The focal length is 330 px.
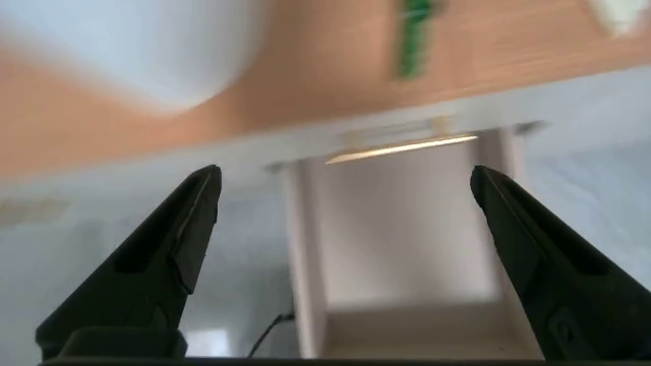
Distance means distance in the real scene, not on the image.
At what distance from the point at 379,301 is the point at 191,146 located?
17.78 inches

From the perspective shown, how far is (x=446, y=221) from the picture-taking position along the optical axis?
22.81 inches

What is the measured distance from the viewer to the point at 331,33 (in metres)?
0.265

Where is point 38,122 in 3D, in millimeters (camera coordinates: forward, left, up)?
(314, 272, 57)

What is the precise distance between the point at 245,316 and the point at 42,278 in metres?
0.590

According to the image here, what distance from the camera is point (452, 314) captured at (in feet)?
1.884

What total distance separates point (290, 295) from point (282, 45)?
872mm

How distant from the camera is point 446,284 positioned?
1.894 feet

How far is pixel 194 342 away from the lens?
1066 mm

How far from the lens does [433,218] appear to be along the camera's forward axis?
1.902ft

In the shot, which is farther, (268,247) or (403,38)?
(268,247)

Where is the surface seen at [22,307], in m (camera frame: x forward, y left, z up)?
(0.894, 0.817, -0.340)

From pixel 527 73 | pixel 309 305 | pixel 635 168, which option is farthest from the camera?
pixel 635 168

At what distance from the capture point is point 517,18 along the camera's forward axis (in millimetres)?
236

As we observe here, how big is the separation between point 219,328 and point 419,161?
844 millimetres

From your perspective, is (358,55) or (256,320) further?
(256,320)

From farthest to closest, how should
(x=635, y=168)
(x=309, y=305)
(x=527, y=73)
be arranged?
(x=635, y=168)
(x=309, y=305)
(x=527, y=73)

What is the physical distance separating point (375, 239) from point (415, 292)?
11.5 centimetres

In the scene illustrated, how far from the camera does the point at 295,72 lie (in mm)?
266

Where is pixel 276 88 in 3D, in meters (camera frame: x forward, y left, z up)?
(0.267, 0.038, 0.075)

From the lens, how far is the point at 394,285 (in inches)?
23.23

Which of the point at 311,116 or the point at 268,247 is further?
the point at 268,247
